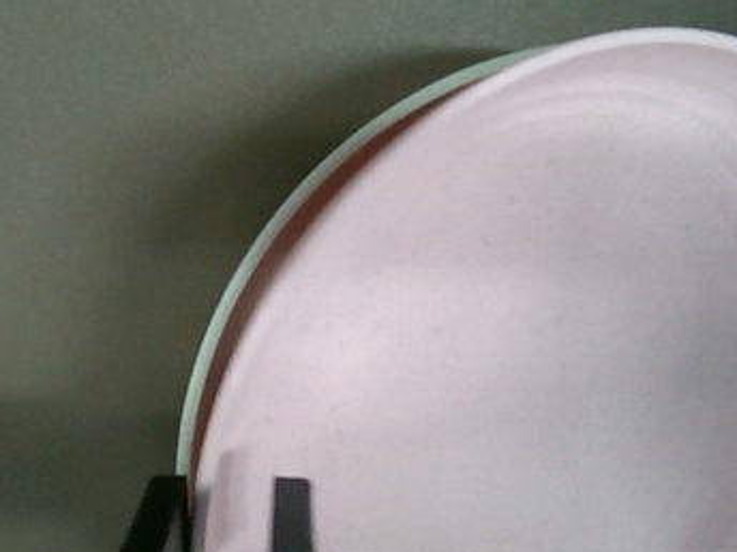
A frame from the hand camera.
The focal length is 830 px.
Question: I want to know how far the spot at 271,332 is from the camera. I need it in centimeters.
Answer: 18.0 cm.

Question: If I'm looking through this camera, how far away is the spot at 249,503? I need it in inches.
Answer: 7.3 in.

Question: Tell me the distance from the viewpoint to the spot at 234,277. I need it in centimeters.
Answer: 19.1 cm.

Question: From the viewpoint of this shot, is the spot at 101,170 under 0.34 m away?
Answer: Yes.

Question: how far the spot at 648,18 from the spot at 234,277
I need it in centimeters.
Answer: 11.8 cm.

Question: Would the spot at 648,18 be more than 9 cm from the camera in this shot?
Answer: Yes.

